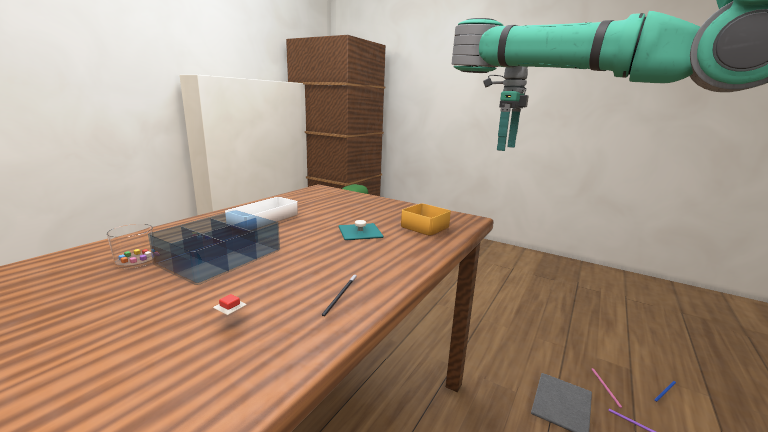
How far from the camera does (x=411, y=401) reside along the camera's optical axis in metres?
1.43

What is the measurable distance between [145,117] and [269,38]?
47.40 inches

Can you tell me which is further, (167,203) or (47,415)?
(167,203)

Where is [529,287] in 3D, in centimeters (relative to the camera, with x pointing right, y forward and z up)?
(96.4, 236.7, -47.4)

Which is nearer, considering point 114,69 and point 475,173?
point 114,69

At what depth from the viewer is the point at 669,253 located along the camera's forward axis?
2506 millimetres

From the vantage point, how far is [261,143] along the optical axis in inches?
107.96

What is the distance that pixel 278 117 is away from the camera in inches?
111.58

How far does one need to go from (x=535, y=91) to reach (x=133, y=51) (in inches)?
106.04

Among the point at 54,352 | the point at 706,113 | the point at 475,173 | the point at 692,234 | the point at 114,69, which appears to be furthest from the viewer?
the point at 475,173

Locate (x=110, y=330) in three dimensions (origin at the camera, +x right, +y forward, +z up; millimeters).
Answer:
(-471, 615, -197)

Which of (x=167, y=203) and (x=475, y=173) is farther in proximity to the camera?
(x=475, y=173)

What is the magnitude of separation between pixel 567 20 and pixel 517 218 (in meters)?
1.48

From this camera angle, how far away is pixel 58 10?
71.45 inches

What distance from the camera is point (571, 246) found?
2830 millimetres

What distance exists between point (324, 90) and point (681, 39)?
266.2cm

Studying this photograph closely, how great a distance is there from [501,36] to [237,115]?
2.24m

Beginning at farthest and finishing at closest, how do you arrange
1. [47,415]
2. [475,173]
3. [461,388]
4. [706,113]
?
[475,173]
[706,113]
[461,388]
[47,415]

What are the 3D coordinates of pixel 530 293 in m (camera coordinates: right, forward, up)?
(0.940, 2.292, -0.497)

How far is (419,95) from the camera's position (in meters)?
3.18

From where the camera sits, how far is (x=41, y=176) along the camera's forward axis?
6.174ft

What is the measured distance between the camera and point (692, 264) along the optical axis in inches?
96.57

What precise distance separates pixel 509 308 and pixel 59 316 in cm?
201.4
